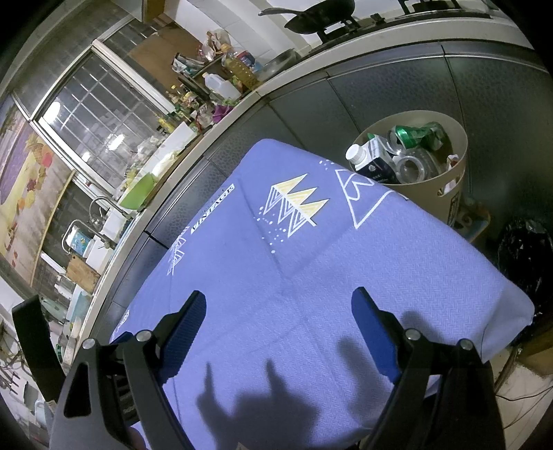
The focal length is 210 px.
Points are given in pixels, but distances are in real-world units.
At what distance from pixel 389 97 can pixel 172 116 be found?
1212mm

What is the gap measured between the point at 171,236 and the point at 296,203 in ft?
2.170

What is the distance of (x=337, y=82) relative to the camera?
489mm

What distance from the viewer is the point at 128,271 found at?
711 millimetres

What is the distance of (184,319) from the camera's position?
85 millimetres

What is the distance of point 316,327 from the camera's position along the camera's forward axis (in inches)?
7.22

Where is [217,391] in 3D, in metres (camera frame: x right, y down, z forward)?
(-0.076, 0.193, 0.205)

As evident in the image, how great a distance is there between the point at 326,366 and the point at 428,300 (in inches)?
3.98

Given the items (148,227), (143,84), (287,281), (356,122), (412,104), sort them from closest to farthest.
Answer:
(287,281) → (412,104) → (356,122) → (148,227) → (143,84)

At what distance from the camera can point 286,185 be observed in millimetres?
344

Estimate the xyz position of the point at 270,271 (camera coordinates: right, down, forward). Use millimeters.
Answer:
(-10, 43, 260)

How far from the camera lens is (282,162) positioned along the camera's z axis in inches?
15.60

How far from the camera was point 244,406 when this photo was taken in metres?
0.174

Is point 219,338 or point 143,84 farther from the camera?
point 143,84

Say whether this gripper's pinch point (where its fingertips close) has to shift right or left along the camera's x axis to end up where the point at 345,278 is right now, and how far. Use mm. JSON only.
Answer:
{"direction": "right", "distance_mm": 62}

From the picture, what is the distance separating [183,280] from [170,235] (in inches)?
17.73

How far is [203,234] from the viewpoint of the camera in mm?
460

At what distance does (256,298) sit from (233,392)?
12.2cm

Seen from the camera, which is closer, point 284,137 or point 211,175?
point 211,175

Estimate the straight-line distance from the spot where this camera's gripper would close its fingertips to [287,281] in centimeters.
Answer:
10.7

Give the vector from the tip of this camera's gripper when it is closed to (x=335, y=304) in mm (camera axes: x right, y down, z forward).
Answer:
(51, 26, 55)

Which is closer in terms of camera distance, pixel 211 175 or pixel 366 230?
pixel 366 230

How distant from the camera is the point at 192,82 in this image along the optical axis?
35.82 inches

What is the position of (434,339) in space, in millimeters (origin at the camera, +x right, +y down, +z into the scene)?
(114, 75, 111)

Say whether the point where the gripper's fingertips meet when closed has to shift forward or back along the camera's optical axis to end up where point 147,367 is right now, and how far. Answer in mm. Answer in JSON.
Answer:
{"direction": "back", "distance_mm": 80}

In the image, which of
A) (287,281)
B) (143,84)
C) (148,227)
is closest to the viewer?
(287,281)

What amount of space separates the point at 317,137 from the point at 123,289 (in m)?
1.061
